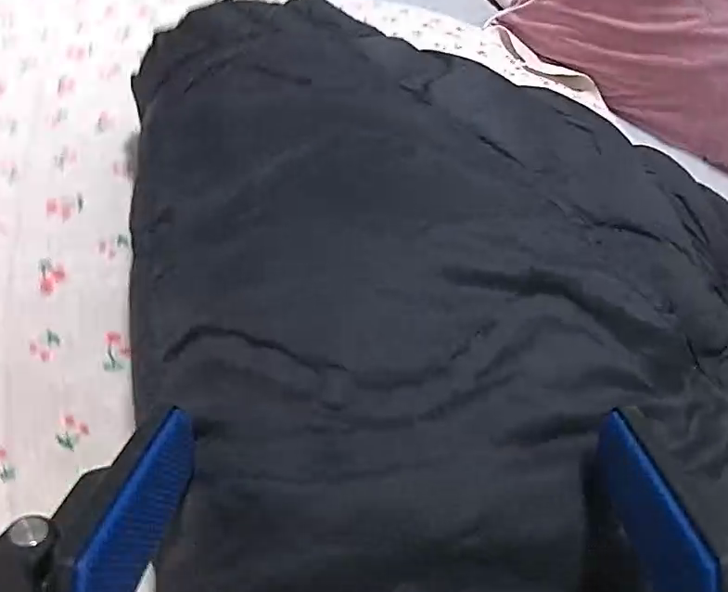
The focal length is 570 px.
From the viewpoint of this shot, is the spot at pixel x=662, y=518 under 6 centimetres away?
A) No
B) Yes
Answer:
A) No
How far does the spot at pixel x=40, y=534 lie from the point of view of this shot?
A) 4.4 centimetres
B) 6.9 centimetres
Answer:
B) 6.9 centimetres
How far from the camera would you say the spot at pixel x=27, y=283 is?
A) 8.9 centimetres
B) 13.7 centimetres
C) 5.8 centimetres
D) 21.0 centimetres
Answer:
D) 21.0 centimetres
